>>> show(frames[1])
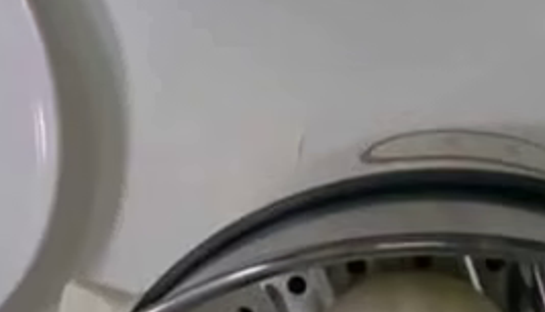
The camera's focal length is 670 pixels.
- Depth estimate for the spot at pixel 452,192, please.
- Maybe 7 in.
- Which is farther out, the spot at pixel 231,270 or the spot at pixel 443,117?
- Looks like the spot at pixel 443,117.
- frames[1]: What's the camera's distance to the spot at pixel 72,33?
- Close to 15 in.
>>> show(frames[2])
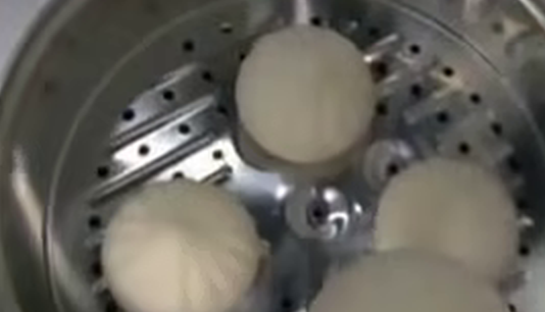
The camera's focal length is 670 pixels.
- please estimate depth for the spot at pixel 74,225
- The depth is 15 in.
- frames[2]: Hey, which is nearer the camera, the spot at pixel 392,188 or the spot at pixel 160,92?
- That would be the spot at pixel 392,188.
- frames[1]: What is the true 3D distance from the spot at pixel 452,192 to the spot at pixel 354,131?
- About 7 in, straight-line.
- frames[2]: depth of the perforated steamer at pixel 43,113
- Roughly 14 in.
